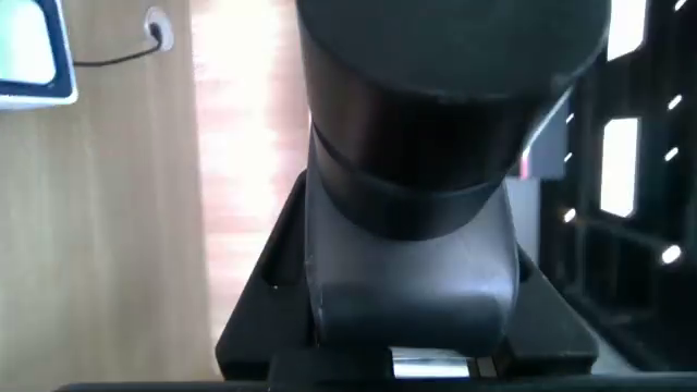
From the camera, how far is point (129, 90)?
42.9 centimetres
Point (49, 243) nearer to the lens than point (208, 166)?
Yep
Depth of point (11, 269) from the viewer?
30.5 centimetres
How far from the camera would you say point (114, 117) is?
40.9 centimetres
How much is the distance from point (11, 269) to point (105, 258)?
9.3 centimetres
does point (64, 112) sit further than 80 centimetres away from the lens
Nope
